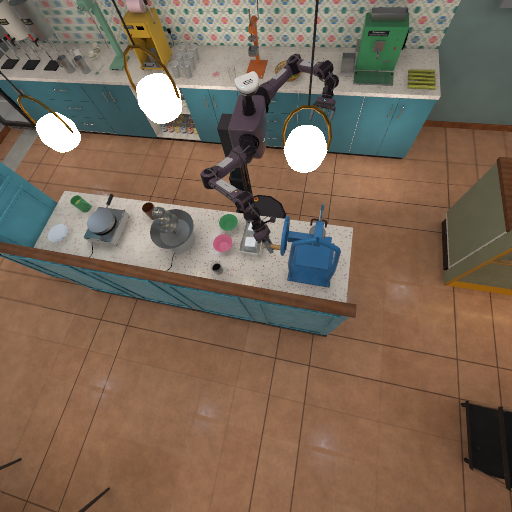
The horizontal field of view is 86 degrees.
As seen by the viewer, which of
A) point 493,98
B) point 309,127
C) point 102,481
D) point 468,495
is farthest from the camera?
point 493,98

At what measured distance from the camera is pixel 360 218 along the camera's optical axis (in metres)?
2.886

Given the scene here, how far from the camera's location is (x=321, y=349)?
243.8cm

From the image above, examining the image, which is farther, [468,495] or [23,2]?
[23,2]

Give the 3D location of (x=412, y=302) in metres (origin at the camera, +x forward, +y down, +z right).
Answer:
(2.507, 0.428, 1.441)

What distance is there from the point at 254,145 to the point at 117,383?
240.7 centimetres

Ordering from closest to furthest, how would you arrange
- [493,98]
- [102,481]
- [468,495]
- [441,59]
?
[468,495]
[102,481]
[441,59]
[493,98]

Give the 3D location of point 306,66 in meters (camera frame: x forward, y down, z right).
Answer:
(1.632, -1.136, 0.303)

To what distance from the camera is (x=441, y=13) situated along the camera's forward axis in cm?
228.7

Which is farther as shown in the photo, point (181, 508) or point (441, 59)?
point (441, 59)

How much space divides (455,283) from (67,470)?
372.5 cm

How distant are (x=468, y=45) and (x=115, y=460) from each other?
4.753 m

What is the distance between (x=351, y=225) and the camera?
2.866 m

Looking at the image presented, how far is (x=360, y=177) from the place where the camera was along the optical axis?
308.0 cm

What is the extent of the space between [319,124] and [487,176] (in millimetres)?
1538

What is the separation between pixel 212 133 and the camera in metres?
3.256

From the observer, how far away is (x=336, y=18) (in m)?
2.468

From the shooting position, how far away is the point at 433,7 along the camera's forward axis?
2.262m

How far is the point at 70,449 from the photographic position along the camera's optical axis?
2.349m

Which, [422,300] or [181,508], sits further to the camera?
[422,300]

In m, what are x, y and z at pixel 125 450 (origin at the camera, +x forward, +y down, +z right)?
(2.302, 1.644, -1.103)

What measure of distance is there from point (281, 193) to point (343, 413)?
7.321 ft

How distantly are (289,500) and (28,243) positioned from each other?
281.8cm
